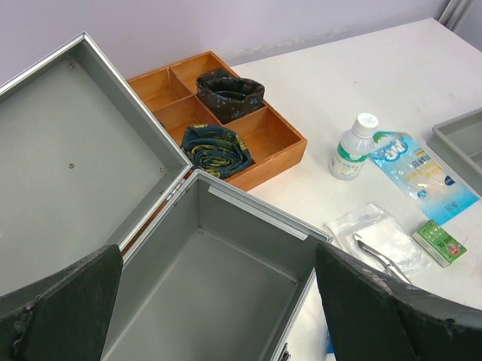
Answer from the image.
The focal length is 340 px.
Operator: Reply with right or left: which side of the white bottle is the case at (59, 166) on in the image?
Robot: left
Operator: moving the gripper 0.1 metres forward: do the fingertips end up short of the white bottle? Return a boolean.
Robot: true
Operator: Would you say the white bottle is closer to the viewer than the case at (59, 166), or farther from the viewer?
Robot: farther
